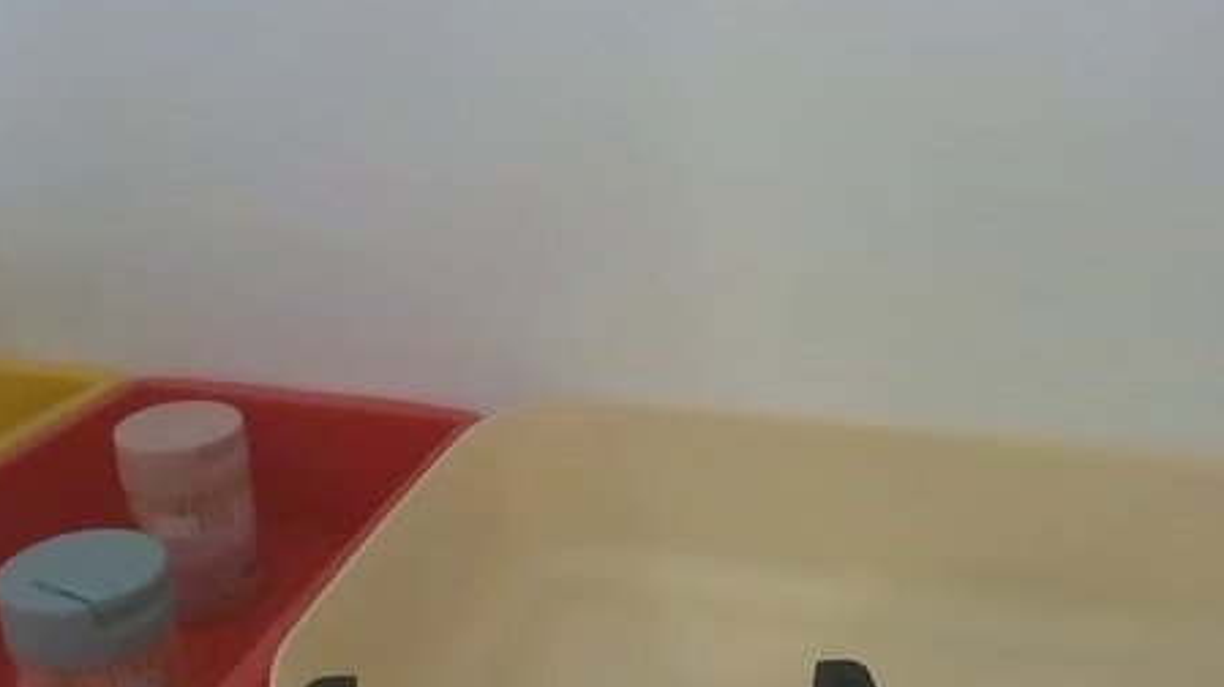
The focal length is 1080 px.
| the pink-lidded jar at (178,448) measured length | 0.088 m |
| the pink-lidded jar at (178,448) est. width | 0.044 m |
